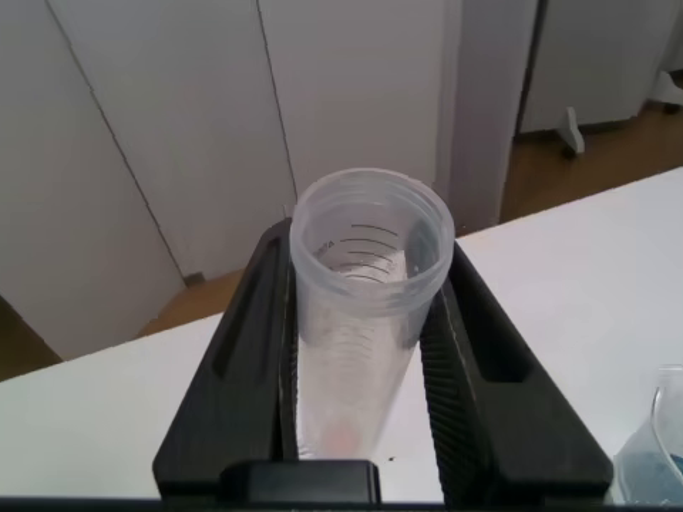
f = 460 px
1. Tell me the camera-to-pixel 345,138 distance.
Approximately 1103 mm.
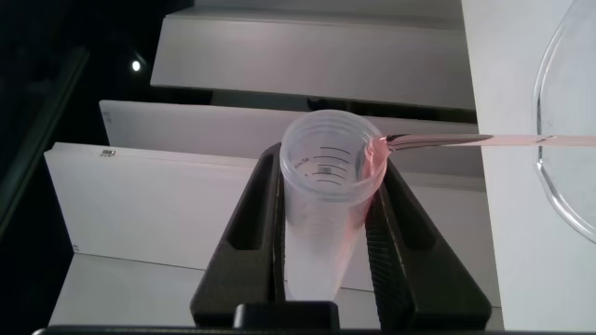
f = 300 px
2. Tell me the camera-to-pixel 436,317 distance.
Approximately 63 mm.
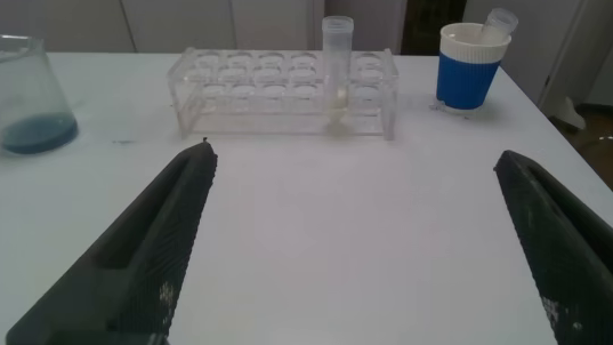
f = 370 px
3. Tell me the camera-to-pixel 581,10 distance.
Approximately 1271 mm.
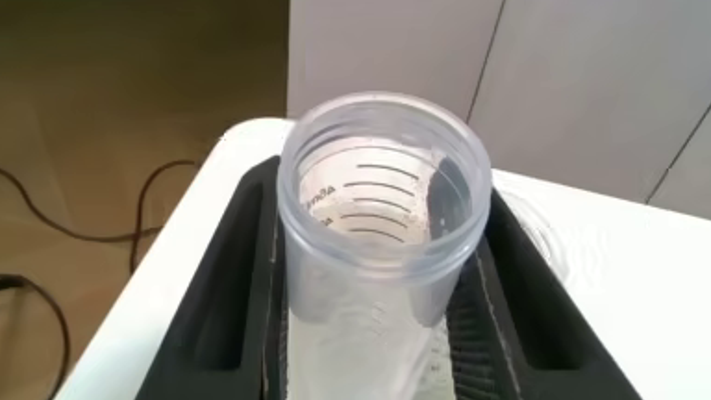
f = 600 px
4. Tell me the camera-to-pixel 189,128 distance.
Approximately 1483 mm.
